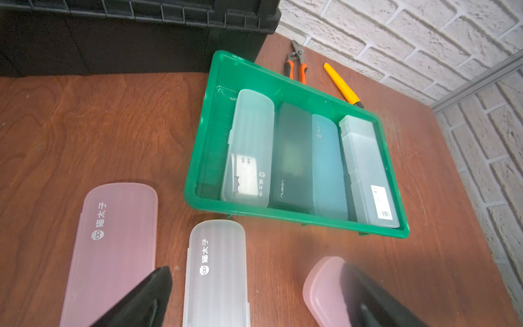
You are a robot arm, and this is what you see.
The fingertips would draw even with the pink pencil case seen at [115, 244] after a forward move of 8.2 cm.
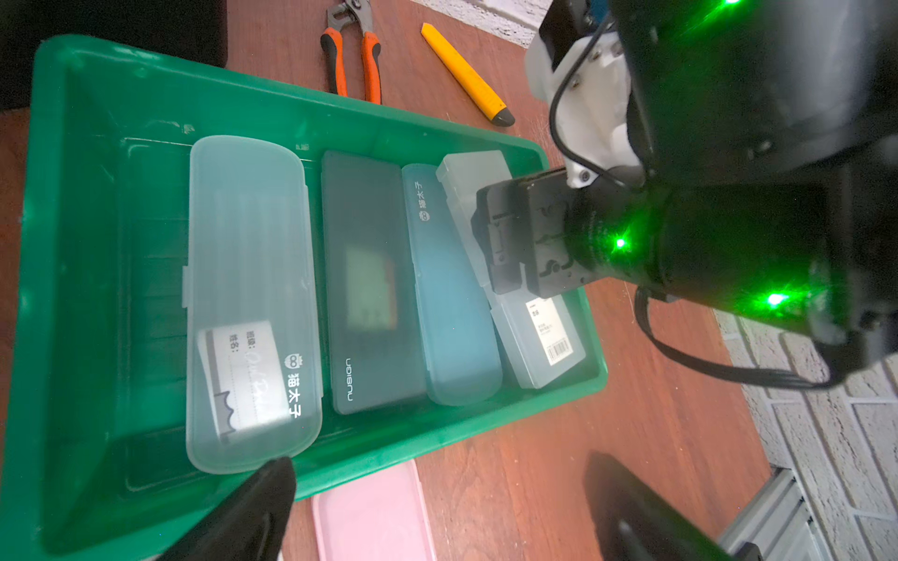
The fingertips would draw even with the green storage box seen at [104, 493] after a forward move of 3.7 cm.
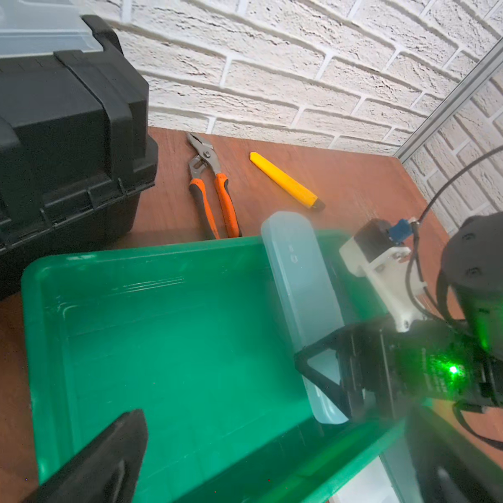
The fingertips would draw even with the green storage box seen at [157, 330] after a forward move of 16.5 cm.
